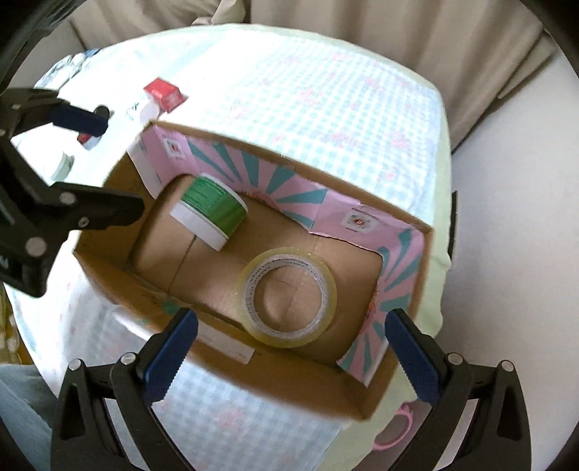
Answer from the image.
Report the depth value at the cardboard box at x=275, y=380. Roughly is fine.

~0.14 meters

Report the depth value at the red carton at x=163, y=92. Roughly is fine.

~0.27 meters

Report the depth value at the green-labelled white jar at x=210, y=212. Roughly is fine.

~0.20 meters

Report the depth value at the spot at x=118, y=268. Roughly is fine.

~0.21 meters

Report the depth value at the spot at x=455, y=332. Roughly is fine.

~0.34 meters

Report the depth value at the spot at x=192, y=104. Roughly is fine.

~0.30 meters

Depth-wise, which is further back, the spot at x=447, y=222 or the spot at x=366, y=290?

The spot at x=447, y=222

